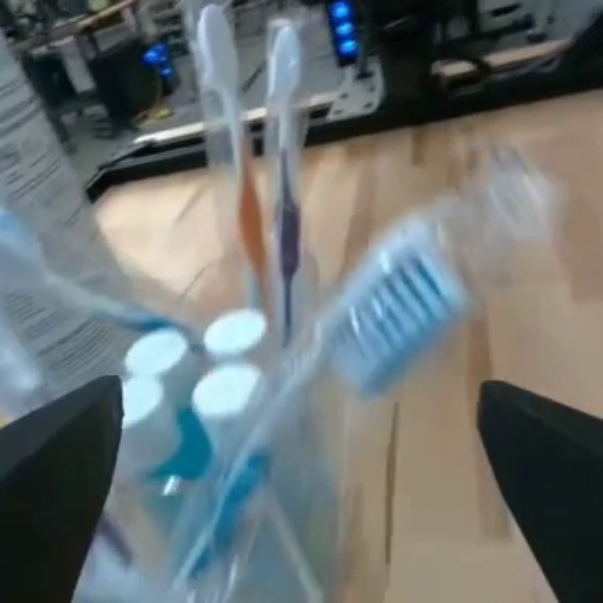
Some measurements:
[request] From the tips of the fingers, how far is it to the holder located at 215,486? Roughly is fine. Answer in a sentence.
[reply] Measured at the fingertips, my distance to the holder located at 215,486 is 0.07 m.
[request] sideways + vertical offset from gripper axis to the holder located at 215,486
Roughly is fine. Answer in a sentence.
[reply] Move the gripper 0.02 m to the left and 0.05 m down.
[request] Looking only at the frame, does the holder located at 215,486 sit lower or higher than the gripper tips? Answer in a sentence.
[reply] In the frame, the holder located at 215,486 appears lower than the gripper tips.
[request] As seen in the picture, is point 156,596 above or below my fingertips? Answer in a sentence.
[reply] Point 156,596 appears below the fingertips in the picture.
